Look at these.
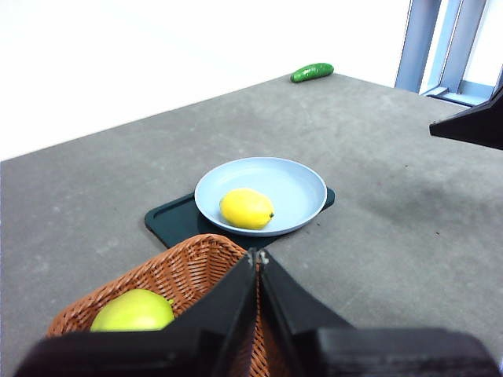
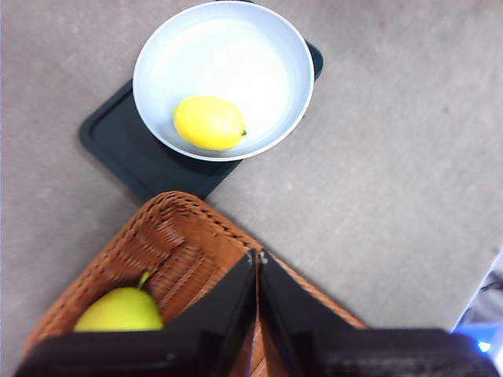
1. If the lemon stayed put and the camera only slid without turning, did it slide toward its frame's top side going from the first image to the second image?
no
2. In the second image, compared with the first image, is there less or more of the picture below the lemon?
more
